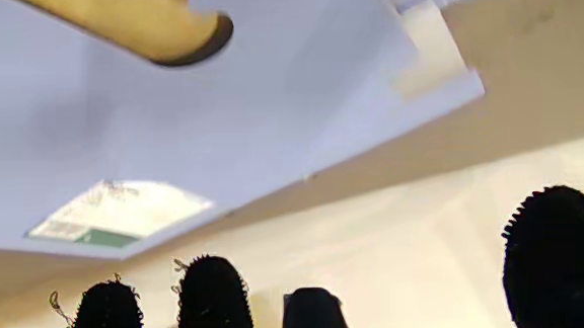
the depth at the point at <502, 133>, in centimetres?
It's about 55.8 centimetres away.

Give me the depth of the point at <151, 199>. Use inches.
Approximately 11.5 inches.

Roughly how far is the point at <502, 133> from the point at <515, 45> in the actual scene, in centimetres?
19.4 centimetres

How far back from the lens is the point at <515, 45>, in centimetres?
37.9 centimetres, roughly.

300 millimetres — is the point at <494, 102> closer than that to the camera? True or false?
false

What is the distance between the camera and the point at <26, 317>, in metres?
I'd say 0.421 metres.

